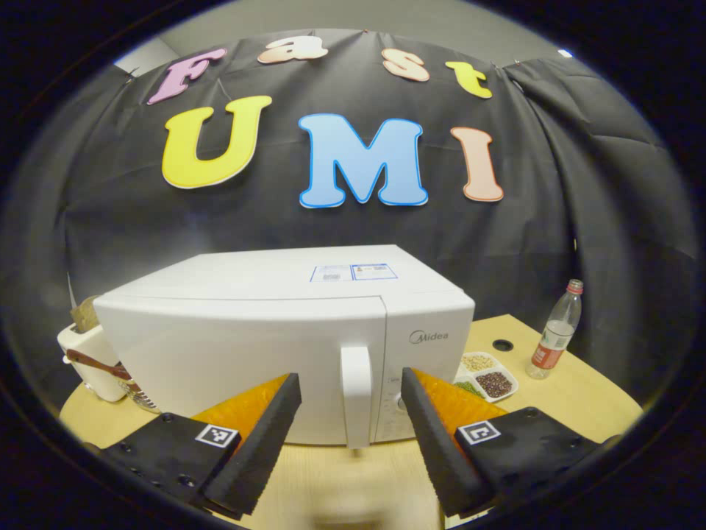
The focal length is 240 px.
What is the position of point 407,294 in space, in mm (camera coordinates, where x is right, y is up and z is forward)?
(45, -27, 189)

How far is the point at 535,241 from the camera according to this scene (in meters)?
0.627

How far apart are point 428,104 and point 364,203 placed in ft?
1.507

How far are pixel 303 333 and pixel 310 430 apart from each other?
0.165 metres

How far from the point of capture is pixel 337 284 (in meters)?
0.219

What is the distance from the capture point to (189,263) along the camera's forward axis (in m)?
0.341

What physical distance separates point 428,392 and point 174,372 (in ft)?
0.785

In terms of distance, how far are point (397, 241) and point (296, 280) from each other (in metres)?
0.433

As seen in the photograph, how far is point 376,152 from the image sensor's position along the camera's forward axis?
555 mm

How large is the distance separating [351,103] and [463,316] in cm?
68.1

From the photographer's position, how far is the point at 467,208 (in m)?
0.623

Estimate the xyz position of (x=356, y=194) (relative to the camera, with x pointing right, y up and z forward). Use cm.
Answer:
(0.9, 20.4, 57.6)

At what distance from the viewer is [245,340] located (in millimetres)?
163

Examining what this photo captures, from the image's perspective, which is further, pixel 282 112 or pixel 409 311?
pixel 282 112

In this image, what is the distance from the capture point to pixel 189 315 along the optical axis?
15.5 cm

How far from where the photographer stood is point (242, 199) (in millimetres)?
533

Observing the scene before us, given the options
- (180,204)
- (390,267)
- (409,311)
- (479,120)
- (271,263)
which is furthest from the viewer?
(479,120)

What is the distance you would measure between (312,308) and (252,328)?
0.164 feet

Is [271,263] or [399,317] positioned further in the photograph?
[271,263]

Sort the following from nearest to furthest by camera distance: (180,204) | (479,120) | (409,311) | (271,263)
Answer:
(409,311) → (271,263) → (180,204) → (479,120)

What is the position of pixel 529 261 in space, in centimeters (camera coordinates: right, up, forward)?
(60.3, 1.6, 63.6)

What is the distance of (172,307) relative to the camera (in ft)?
0.521

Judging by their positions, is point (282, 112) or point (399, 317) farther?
point (282, 112)
